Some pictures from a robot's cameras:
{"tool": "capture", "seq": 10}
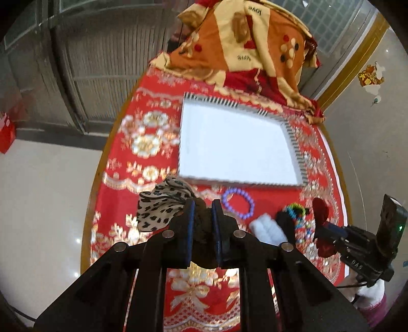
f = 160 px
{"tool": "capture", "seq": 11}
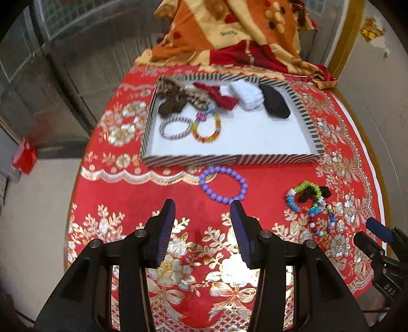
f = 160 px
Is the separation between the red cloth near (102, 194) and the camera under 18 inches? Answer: Yes
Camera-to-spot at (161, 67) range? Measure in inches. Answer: The camera's distance to the spot at (161, 67) comes out to 16.5 inches.
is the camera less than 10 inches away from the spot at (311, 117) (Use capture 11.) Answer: No
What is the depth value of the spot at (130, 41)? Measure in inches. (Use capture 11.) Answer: Measured from the camera, the spot at (130, 41) is 20.9 inches away.
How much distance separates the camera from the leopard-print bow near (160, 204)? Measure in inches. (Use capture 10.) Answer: The estimated depth of the leopard-print bow near (160, 204) from the camera is 5.7 inches.
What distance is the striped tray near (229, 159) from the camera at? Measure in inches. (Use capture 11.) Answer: Relative to the camera, the striped tray near (229, 159) sits at a depth of 9.4 inches.
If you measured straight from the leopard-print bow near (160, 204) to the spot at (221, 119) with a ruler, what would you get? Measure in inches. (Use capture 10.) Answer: The direct distance between the leopard-print bow near (160, 204) and the spot at (221, 119) works out to 12.3 inches.
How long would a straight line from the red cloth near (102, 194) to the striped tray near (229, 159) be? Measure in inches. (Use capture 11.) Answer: From the red cloth near (102, 194) to the striped tray near (229, 159) it is 8.9 inches.
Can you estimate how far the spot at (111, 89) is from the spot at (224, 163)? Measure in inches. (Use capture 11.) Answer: A straight line from the spot at (224, 163) to the spot at (111, 89) would be 37.3 inches long.
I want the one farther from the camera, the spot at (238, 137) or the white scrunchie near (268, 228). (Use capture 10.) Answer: Depth comparison of the spot at (238, 137) and the white scrunchie near (268, 228): the farther is the spot at (238, 137).
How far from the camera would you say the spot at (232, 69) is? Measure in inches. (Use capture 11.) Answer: The distance from the camera to the spot at (232, 69) is 15.8 inches.
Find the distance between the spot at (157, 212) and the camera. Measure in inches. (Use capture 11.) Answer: The distance from the camera to the spot at (157, 212) is 8.8 inches.
